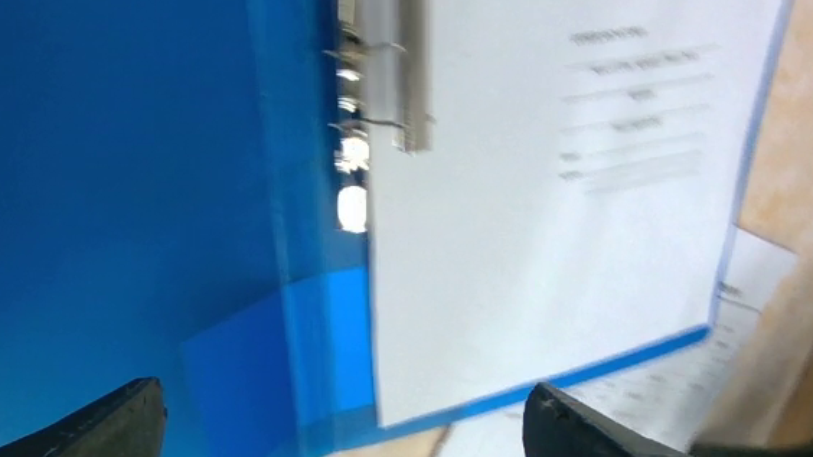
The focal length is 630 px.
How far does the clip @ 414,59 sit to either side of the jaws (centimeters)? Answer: Just about 2.5 centimeters to the right.
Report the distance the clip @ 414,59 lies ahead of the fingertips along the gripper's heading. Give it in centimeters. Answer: About 11.7 centimeters along the axis.
